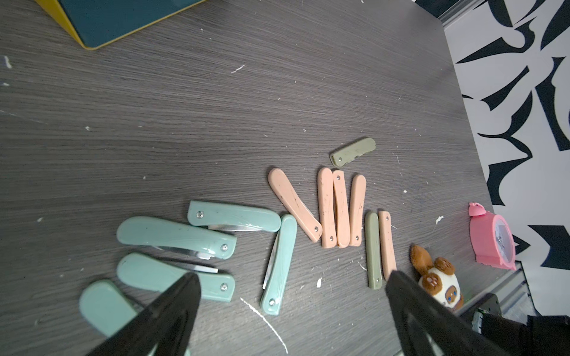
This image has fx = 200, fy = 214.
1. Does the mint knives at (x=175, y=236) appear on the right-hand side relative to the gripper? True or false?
false
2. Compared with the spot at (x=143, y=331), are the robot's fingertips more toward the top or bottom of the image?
top
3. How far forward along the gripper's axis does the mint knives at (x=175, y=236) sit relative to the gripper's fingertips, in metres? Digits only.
0.073
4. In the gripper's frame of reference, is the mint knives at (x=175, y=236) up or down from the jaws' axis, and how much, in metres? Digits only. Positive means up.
-0.042
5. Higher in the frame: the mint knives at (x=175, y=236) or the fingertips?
the mint knives at (x=175, y=236)
